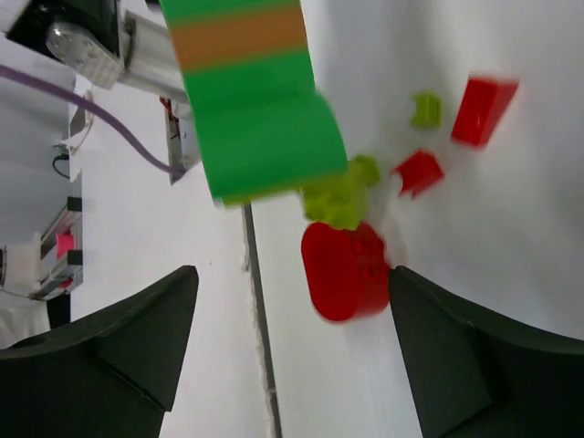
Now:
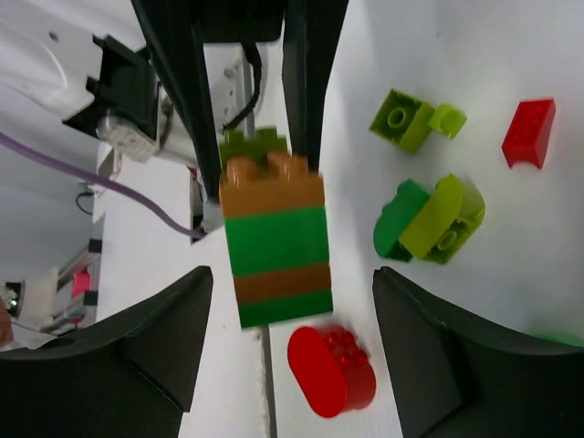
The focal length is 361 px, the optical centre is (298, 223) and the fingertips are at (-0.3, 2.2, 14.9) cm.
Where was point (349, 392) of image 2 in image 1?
[362, 302]
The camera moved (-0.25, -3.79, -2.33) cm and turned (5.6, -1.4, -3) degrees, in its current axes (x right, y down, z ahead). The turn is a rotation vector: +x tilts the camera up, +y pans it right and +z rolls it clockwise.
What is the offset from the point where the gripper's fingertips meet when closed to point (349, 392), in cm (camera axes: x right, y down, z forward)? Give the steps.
In image 1: (362, 302)
Lens distortion: small
Corrected for the turn = (362, 302) rotated by (-5.6, 1.4, 3) degrees = (368, 344)
Parallax in y = 344 - 392 = -48 px
Pixels from centre = 344 - 223 = 121 px
Depth = (focal length * move down - pixels from centre * move ahead) / parallax = (361 * (-3.79) - 121 * (-2.33)) / (-48) = (-1368.19 - (-281.93)) / (-48) = -1086.26 / (-48) = 22.6 cm
Right of the camera: about 3.3 cm
Down from the camera: about 10.8 cm
From the fingertips = (right, down, depth) - fingertips = (3.3, 10.8, 22.6) - (-0.3, 2.2, 14.9) = (3.6, 8.6, 7.7) cm
Is that point where the fingertips would close? no
